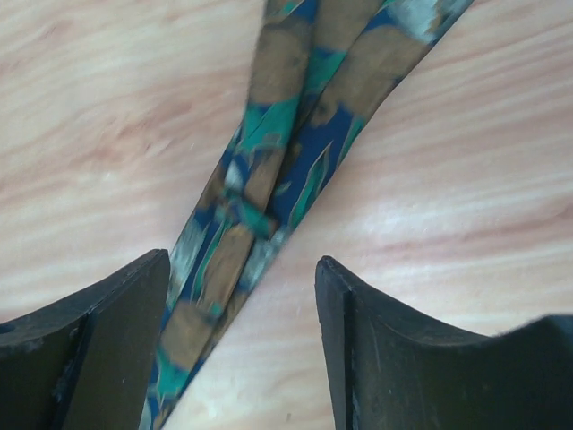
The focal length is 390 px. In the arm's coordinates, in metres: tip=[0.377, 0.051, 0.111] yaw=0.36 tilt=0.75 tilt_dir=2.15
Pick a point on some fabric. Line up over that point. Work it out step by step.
Fabric: at (341, 48)
Where the gripper would land: (272, 224)
Error right in the picture ≈ 0.037 m
Error up in the picture ≈ 0.099 m
Picture right, in the arm's axes = (cos(yaw), sin(yaw)) = (cos(0.36), sin(0.36)) = (0.936, 0.352)
Picture up, in the arm's axes = (-sin(yaw), cos(yaw)) = (-0.352, 0.936)
Move = error right × picture right + error up × picture up = 0.037 × (0.936, 0.352) + 0.099 × (-0.352, 0.936) = (0.000, 0.106) m
Goal = tip + move = (0.377, 0.051) + (0.000, 0.106) = (0.377, 0.157) m
Length of the move = √(0.000² + 0.106²) = 0.106 m
Lined up already (within 0.02 m)? 0.106 ≥ 0.02, so no
